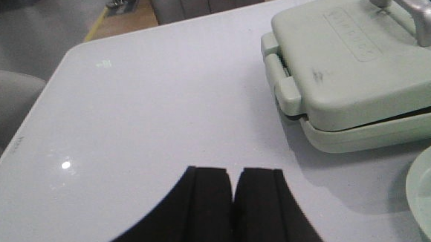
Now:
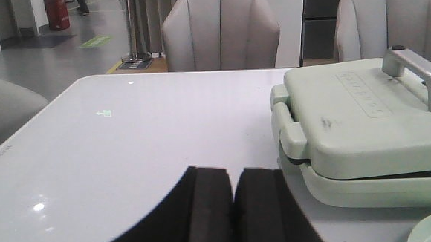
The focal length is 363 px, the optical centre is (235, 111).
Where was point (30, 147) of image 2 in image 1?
[40, 135]
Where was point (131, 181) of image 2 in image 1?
[142, 156]
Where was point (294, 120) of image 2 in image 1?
[287, 72]
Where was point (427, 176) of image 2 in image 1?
[421, 113]
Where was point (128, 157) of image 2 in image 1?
[135, 131]
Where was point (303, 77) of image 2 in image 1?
[291, 22]
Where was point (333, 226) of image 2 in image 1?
[336, 170]
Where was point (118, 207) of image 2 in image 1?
[136, 184]
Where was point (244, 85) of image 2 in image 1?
[234, 28]
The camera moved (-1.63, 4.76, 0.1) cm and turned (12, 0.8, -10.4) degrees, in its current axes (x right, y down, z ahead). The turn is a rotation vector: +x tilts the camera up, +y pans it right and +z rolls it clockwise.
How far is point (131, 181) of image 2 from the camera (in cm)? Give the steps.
In image 1: (142, 156)
Lens distortion: small
With the camera's turn undone = (142, 156) rotated by (-12, -0.8, 10.4) degrees = (118, 217)
Shift in y = 217 - 181 = 36 px
Pixels from centre = 217 - 111 = 106 px
Depth = (focal length · move down - pixels from centre · move ahead) / shift = (363 · 4.76 - 106 · 0.1) / 36 = (1727.88 - 10.6) / 36 = 1717.28 / 36 = 47.7 cm
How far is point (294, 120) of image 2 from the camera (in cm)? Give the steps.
In image 1: (287, 72)
Lens distortion: small
With the camera's turn undone = (287, 72) rotated by (-12, -0.8, 10.4) degrees = (281, 157)
Shift in y = 157 - 120 = 37 px
Pixels from centre = 157 - 111 = 46 px
Depth = (focal length · move down - pixels from centre · move ahead) / shift = (363 · 4.76 - 46 · 0.1) / 37 = (1727.88 - 4.6) / 37 = 1723.28 / 37 = 46.6 cm
